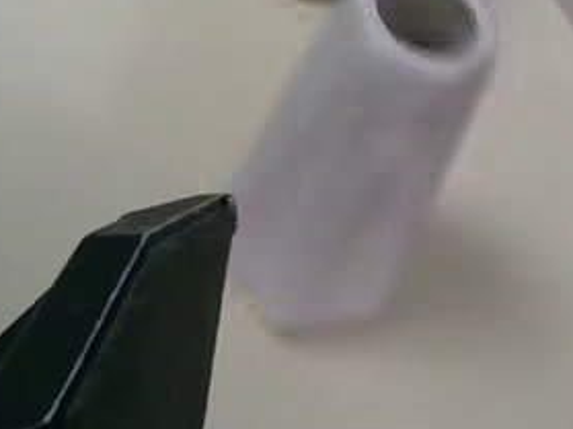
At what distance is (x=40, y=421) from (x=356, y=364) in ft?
0.919

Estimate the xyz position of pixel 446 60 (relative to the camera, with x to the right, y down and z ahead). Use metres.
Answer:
(0.044, -0.043, 0.218)

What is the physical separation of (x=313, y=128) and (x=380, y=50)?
0.037m

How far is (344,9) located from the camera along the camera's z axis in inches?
8.89

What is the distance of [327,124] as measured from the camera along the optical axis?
23.5 cm

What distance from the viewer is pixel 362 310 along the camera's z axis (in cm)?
32.2

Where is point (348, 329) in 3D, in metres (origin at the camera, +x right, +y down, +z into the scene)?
(0.026, 0.047, 0.341)

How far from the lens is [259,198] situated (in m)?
0.280

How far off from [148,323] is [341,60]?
0.512 feet

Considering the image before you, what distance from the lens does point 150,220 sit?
3.58 inches

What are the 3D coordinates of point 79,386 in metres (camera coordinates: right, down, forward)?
(-0.015, 0.013, 0.066)

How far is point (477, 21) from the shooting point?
0.737ft

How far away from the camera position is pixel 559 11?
0.468 metres

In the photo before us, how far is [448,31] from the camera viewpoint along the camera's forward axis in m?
0.229

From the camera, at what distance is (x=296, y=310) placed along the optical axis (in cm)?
30.6
